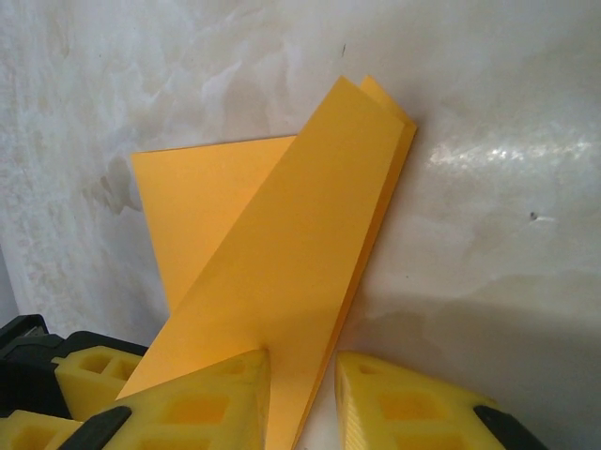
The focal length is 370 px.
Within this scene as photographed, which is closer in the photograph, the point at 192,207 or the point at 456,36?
the point at 456,36

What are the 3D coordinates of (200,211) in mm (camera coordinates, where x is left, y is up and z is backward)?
(34, 6, -125)

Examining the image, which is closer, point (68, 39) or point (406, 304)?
point (406, 304)

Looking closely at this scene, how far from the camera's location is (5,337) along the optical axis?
6.31 inches

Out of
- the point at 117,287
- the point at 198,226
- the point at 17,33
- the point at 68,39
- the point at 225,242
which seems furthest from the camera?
the point at 17,33

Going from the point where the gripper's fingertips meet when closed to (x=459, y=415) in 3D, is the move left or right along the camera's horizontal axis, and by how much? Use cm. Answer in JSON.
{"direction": "right", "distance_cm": 2.6}

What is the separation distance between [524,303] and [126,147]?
6.31 inches

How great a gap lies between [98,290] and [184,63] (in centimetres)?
18.4

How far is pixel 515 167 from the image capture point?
6.0cm

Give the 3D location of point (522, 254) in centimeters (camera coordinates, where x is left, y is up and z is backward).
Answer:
(-3.8, -0.4, -6.2)

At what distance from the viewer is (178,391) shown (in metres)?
0.070

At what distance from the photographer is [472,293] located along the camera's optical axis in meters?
0.070

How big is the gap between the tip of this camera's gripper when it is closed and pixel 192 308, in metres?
0.032

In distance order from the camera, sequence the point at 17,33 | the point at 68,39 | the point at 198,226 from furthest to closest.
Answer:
the point at 17,33
the point at 68,39
the point at 198,226

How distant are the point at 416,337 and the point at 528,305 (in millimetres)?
25

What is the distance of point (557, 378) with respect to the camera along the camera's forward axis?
63 mm

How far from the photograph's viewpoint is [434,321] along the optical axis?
0.077m

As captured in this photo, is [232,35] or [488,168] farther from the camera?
[232,35]

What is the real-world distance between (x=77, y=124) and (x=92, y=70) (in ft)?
0.137

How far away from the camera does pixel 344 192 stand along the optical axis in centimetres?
7.3

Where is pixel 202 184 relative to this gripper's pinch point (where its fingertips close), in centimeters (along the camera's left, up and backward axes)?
(3.3, 5.0, -2.8)

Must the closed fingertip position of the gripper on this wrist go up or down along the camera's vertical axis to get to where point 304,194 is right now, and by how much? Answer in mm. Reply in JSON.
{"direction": "up", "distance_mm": 42}

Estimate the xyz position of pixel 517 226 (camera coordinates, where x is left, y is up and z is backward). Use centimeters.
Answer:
(-3.7, 0.0, -6.2)

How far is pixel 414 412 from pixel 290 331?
0.102 ft

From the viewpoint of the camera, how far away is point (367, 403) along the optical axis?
0.065 m

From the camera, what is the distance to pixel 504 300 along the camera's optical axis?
66 mm

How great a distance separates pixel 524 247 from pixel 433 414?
34 millimetres
